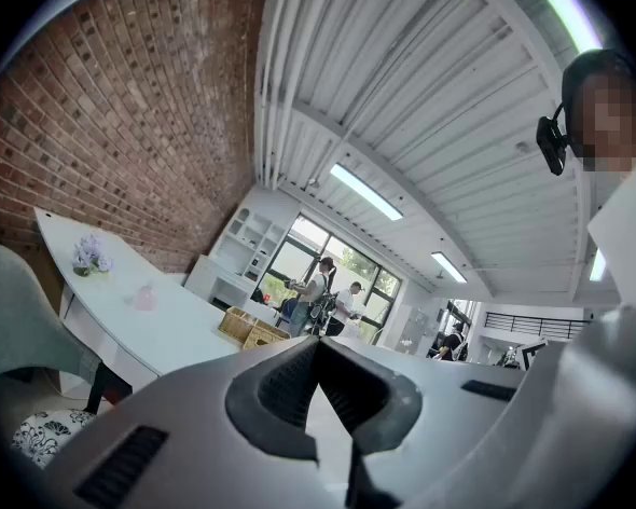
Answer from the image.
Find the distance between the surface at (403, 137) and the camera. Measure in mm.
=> About 1456 millimeters.
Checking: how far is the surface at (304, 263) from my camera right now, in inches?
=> About 148.4 inches from the camera.
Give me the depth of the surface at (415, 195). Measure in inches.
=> I'd say 75.6 inches.
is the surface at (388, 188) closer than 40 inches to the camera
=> no
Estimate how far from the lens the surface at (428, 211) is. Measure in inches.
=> About 78.0 inches.
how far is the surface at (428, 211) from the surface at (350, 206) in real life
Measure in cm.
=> approx 153.6 centimeters
